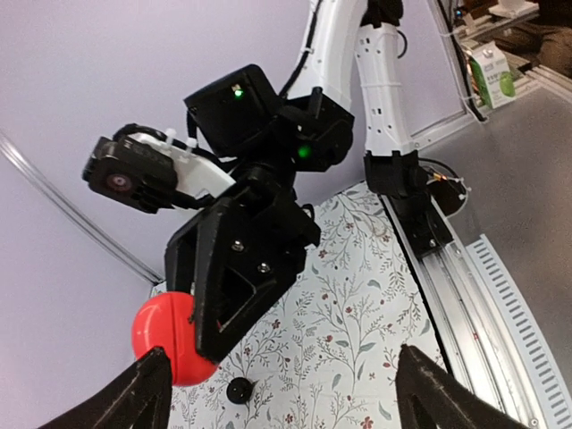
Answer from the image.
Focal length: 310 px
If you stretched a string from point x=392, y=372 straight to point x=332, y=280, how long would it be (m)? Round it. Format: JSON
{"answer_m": 0.21}
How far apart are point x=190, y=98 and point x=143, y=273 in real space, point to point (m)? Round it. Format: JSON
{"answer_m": 0.82}
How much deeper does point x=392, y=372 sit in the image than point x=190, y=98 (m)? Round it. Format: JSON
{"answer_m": 0.14}
